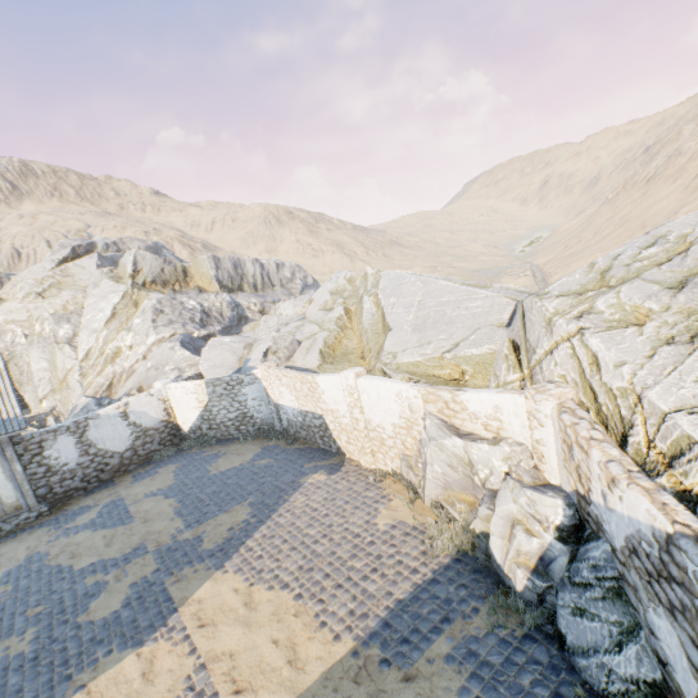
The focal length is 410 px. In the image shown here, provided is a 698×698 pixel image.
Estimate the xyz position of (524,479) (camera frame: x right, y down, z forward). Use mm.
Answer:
(3377, 2520, 7656)

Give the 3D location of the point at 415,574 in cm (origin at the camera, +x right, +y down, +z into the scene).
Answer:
(135, 461, 813)

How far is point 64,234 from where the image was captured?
7636cm

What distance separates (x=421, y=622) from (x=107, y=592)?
7964 millimetres

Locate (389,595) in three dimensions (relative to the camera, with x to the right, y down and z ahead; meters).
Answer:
(0.79, 4.81, 7.75)

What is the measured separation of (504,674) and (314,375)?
10.4 metres

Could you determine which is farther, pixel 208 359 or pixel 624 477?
pixel 208 359

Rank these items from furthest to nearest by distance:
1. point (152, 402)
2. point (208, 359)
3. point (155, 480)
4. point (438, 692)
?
point (208, 359) > point (152, 402) > point (155, 480) > point (438, 692)

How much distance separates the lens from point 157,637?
8.24m

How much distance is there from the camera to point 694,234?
954cm

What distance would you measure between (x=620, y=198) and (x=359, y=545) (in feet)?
260

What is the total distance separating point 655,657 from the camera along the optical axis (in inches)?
182

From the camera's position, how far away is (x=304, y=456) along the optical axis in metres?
15.4

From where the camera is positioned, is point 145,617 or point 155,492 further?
point 155,492

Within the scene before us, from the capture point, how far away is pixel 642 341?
7413 mm

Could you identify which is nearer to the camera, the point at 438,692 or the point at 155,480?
the point at 438,692

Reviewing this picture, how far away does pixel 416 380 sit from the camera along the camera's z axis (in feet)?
43.0

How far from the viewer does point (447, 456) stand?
9.45 metres

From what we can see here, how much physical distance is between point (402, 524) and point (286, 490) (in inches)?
180

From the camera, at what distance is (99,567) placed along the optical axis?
1130 centimetres

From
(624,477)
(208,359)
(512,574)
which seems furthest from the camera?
(208,359)

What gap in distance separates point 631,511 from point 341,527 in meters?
7.21

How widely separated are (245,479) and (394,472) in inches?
225
